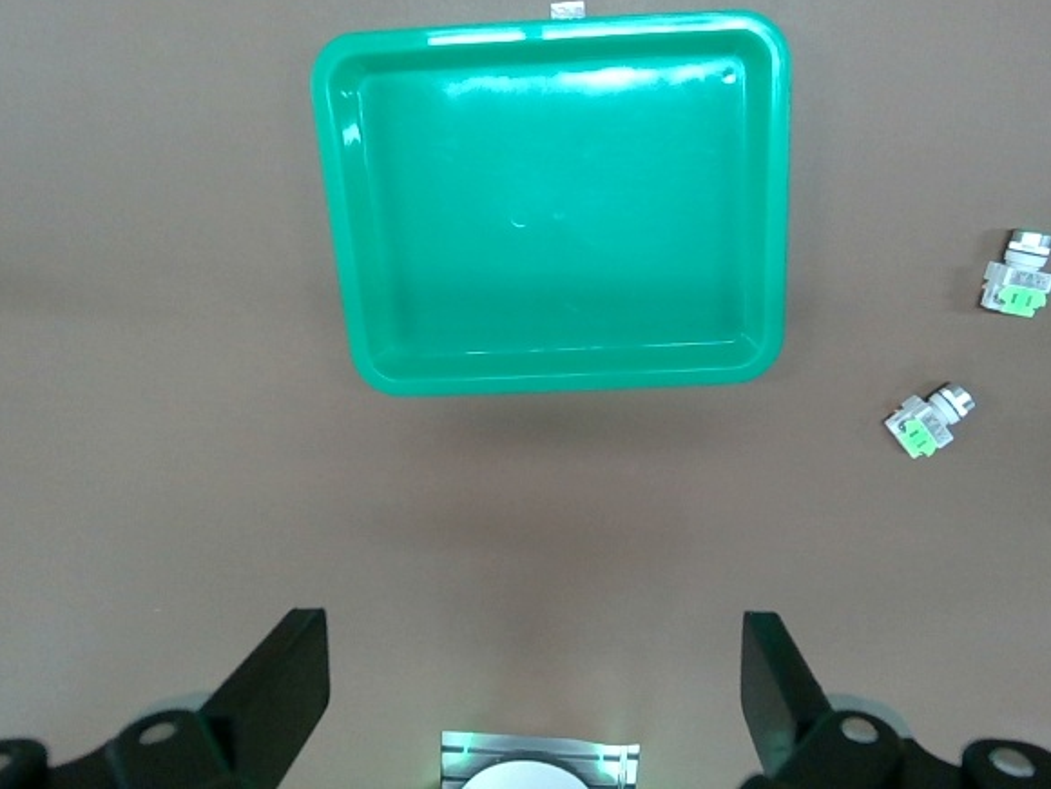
Operator: Measure the width of the green tray located at (559, 191) from the image. (Unit: m) Digits only.
Robot: 0.330
Operator: How far does the green tray located at (559, 191) lie from the point of view of this shot? (Unit: m) Digits only.
Robot: 0.530
